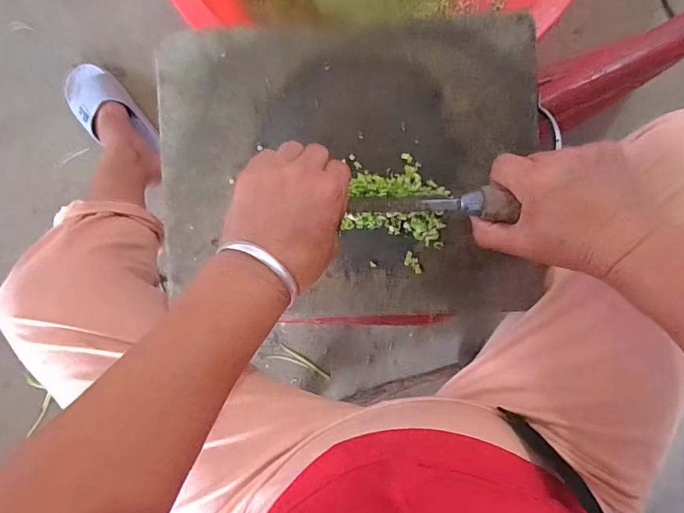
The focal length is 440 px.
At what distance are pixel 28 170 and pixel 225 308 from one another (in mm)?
833

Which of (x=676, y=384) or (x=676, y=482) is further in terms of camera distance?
(x=676, y=482)

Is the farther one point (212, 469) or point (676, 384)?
point (212, 469)

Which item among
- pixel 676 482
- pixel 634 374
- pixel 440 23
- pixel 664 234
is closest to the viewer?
pixel 664 234

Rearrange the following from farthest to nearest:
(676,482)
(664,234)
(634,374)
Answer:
(676,482)
(634,374)
(664,234)

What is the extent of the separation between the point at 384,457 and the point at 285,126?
29.5 centimetres

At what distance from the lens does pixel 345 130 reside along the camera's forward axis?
0.415 meters

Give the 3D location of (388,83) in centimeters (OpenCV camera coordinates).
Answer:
(4.5, -16.2, 40.6)

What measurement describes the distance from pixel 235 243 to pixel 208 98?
0.200 meters

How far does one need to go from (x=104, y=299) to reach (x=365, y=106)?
14.05 inches

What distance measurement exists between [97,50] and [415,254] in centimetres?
82.8

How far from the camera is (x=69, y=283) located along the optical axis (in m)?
0.487

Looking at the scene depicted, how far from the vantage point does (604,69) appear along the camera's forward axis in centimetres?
40.8

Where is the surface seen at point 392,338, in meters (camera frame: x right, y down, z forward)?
(0.094, 0.149, 0.812)

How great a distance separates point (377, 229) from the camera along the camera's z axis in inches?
16.43

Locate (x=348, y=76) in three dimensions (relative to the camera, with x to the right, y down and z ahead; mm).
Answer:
(7, -169, 408)

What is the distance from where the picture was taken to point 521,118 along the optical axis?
0.399 m

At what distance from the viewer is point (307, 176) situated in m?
0.303

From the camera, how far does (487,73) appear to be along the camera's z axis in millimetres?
396

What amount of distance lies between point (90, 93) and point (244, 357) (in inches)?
29.15

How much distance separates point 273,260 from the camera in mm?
294

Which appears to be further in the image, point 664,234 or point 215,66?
point 215,66

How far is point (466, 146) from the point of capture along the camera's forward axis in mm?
406
